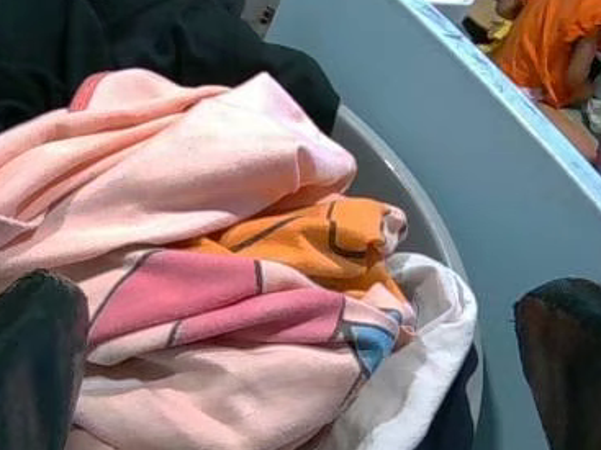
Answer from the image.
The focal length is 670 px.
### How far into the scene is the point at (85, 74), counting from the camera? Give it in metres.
0.306m

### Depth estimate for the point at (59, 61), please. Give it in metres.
0.306m

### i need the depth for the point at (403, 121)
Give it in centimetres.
43.2cm

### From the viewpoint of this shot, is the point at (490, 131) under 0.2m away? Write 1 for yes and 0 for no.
0

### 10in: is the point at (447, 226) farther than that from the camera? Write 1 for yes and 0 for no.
1

